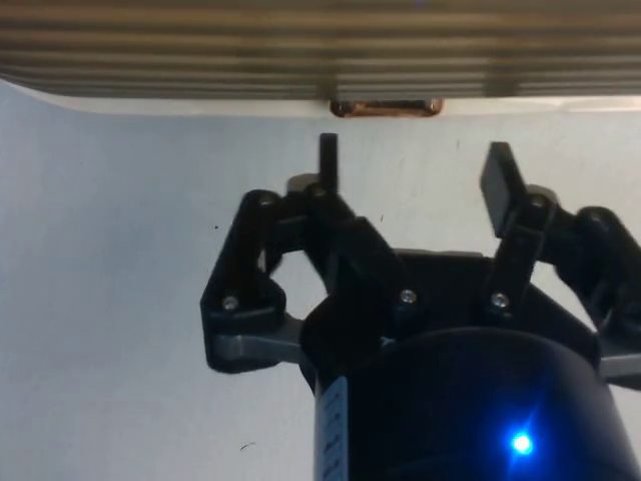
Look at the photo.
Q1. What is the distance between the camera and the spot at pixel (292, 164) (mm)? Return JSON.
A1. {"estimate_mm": 404}

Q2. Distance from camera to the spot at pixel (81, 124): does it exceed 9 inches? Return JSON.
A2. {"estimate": true}

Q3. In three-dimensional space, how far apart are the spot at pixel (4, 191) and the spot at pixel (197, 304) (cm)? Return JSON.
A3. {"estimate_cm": 15.1}

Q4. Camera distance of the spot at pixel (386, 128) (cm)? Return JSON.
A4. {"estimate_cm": 39.4}

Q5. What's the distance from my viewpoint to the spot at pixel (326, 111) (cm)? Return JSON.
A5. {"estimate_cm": 38.7}

